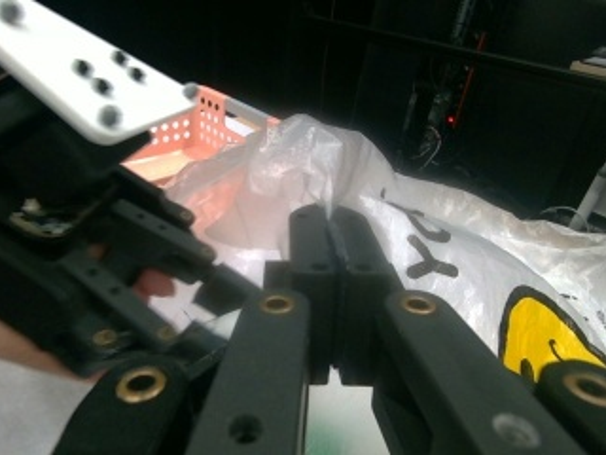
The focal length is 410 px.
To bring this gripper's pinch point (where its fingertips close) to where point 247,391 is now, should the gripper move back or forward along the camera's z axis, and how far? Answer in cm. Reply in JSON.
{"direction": "back", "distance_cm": 5.9}

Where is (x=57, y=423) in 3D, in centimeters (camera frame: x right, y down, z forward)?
(-13.4, 10.7, 22.0)

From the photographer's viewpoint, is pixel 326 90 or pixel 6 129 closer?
pixel 6 129

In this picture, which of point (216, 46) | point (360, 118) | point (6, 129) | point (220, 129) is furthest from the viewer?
point (360, 118)

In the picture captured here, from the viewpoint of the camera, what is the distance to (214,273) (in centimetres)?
18.2

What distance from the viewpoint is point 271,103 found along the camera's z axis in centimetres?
143.3

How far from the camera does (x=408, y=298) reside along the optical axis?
0.075m

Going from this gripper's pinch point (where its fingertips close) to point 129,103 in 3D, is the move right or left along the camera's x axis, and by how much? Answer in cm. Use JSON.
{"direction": "left", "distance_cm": 5.7}

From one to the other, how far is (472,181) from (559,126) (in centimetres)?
46.0

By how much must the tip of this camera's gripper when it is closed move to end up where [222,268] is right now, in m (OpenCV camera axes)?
(-0.041, 0.012, 0.070)

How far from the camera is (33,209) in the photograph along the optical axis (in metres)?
0.136

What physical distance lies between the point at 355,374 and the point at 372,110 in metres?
1.823

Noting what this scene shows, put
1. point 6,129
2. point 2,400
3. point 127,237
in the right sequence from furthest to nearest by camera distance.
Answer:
point 2,400 → point 127,237 → point 6,129

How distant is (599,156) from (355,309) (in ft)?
5.470

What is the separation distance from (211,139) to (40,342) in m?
0.421

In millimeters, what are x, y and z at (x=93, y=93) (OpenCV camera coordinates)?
(-60, -38, 116)

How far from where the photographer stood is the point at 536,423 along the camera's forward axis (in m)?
0.049

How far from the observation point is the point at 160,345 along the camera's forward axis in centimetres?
13.7

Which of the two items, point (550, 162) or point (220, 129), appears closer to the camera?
point (220, 129)

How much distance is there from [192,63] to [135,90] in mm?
1149

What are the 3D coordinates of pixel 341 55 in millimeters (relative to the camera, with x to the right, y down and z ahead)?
(145, -646, 1552)

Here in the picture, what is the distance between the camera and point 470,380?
56 millimetres

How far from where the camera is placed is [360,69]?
5.457 feet

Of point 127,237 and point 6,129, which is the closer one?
point 6,129

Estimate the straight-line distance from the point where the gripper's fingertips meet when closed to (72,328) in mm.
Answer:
80

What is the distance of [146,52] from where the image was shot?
1062 mm

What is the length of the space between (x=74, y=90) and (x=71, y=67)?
11 millimetres
